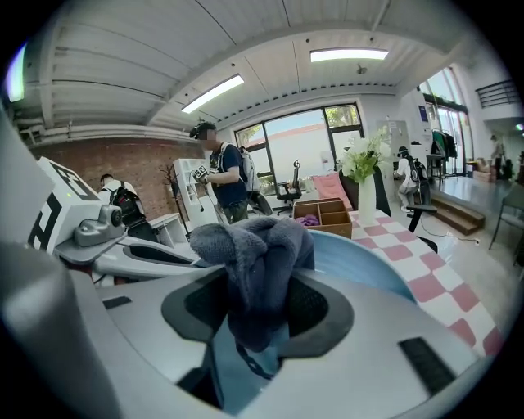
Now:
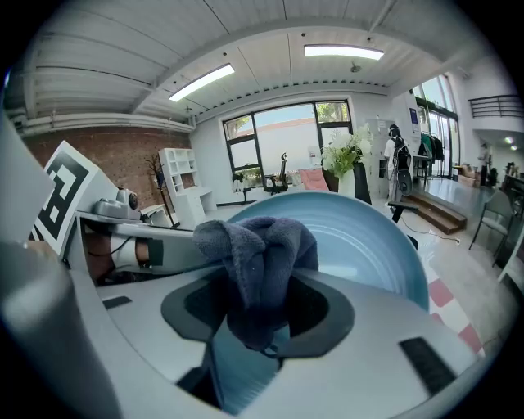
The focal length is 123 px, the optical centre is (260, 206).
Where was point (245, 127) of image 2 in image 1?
[256, 136]
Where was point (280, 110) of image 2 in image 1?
[290, 117]
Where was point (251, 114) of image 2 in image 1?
[262, 123]
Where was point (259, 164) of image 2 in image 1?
[271, 172]
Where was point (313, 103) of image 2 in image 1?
[323, 108]
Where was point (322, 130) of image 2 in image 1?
[334, 135]
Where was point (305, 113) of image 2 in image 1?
[315, 119]
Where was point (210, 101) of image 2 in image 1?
[222, 111]
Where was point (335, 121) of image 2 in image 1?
[345, 125]
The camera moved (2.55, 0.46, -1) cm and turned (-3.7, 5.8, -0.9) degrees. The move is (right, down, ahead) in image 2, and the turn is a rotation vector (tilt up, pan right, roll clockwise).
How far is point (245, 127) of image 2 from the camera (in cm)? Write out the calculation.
Same point in image 1: (256, 136)
Lens distortion: too large to triangulate
Depth by eye ≈ 309.0 cm
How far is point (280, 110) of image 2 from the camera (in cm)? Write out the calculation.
Same point in image 1: (290, 117)
Lens distortion: too large to triangulate
Depth by eye ≈ 274.7 cm
